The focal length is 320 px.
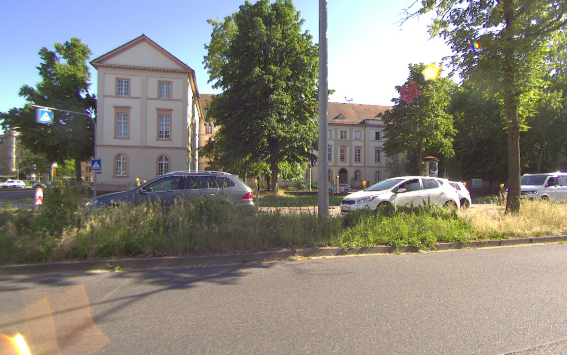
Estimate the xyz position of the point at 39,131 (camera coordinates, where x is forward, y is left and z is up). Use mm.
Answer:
(30920, 23491, 4257)

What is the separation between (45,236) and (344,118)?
2477 inches

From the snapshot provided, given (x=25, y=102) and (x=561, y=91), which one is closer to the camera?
(x=25, y=102)

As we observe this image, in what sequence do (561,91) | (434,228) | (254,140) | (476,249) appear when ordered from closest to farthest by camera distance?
1. (476,249)
2. (434,228)
3. (254,140)
4. (561,91)

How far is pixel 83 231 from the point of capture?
5413 millimetres

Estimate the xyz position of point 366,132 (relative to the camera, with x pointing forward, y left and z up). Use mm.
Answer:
(64052, -16633, 8700)

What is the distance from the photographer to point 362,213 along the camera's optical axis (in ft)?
23.7

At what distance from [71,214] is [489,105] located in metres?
43.9

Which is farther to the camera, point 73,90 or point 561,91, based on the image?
point 561,91

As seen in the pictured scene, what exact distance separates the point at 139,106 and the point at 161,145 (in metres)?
4.43

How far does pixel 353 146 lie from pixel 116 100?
44.4 meters

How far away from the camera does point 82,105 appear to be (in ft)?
105

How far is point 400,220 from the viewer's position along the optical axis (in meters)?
7.17

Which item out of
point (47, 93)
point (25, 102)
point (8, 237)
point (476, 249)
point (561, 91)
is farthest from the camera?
point (561, 91)

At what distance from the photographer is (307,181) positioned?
6157cm

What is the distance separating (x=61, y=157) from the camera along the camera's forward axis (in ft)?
113

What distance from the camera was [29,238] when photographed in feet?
17.2

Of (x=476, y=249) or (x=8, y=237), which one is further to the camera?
(x=476, y=249)

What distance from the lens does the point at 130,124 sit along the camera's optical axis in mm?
32821

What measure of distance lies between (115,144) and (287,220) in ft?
102

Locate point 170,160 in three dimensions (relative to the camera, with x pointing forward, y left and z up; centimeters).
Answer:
(3353, 1184, 169)

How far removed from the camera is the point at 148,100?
3319 cm

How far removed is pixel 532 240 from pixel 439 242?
108 inches
